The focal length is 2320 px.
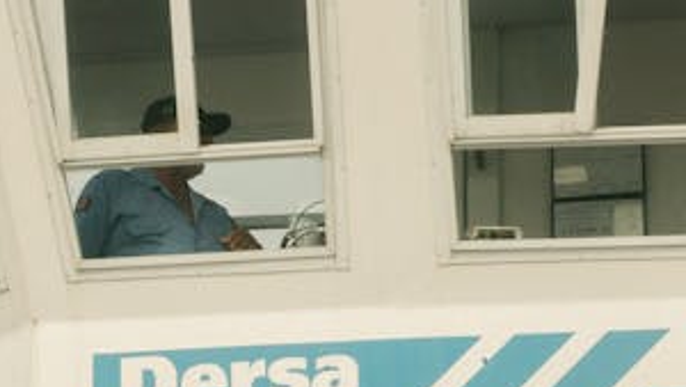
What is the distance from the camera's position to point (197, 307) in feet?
27.4

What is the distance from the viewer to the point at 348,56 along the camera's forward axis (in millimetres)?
8212

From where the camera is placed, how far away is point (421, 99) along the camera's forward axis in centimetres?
820

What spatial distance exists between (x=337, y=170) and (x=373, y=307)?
0.50 m

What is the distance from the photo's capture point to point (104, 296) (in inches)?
332

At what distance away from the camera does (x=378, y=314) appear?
8256 mm

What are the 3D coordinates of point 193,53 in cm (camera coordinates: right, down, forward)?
(-53, -50, 823)

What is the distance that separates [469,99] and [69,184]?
1.49 metres

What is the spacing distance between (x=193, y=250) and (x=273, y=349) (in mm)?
542

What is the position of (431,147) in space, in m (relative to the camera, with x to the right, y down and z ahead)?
(0.31, -0.16, 8.22)

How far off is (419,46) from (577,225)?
1058mm

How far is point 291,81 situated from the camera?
843 centimetres

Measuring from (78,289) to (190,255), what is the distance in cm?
44

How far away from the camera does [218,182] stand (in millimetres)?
8392

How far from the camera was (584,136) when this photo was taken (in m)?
8.12

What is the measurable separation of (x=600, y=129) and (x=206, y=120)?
4.57ft

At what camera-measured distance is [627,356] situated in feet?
26.7

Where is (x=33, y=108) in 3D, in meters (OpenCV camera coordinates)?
(-1.13, -0.31, 8.43)
